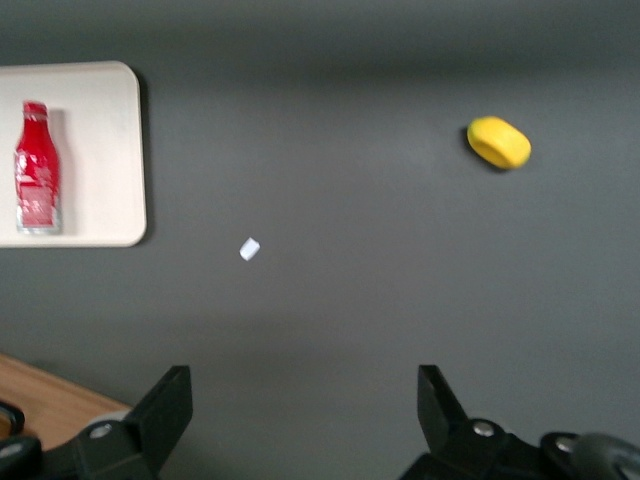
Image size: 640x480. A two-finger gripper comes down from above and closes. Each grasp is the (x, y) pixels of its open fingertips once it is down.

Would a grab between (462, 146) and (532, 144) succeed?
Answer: Yes

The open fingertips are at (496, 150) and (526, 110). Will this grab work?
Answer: No

